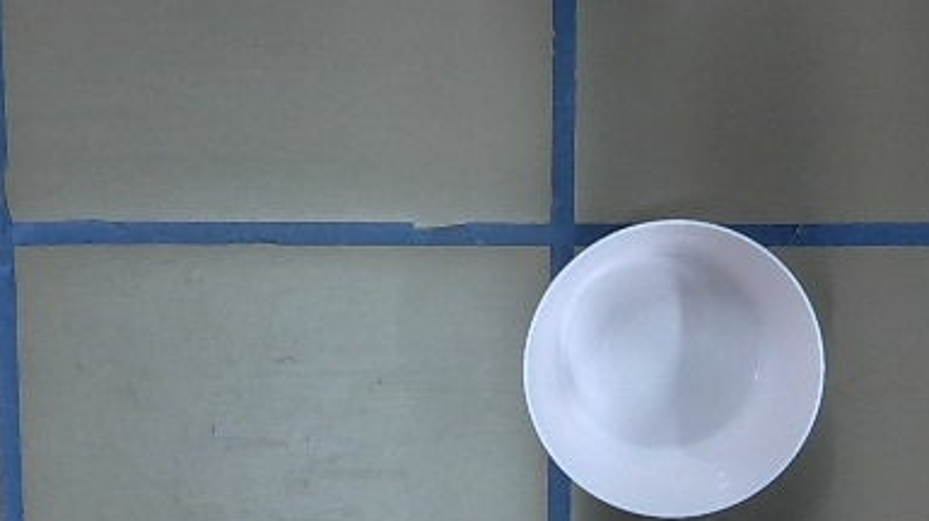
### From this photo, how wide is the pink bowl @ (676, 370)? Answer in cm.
About 12.1cm

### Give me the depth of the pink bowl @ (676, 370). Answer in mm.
About 483mm

